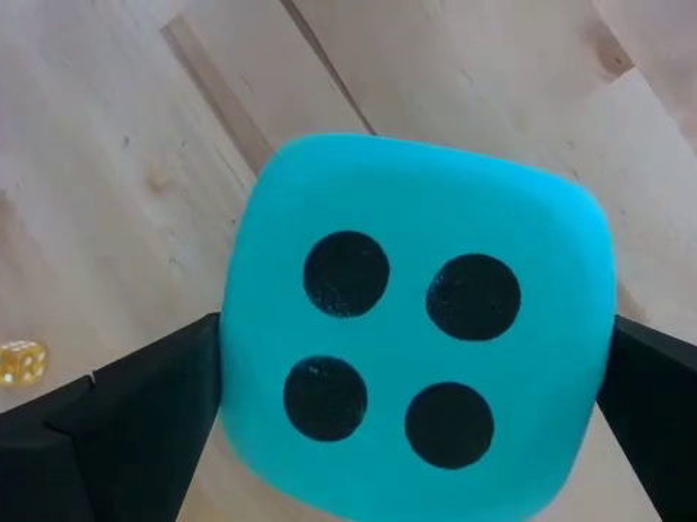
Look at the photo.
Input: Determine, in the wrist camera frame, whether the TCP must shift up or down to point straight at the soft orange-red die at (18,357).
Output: down
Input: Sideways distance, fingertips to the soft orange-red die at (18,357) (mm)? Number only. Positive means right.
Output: -146
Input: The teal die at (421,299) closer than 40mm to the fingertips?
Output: yep
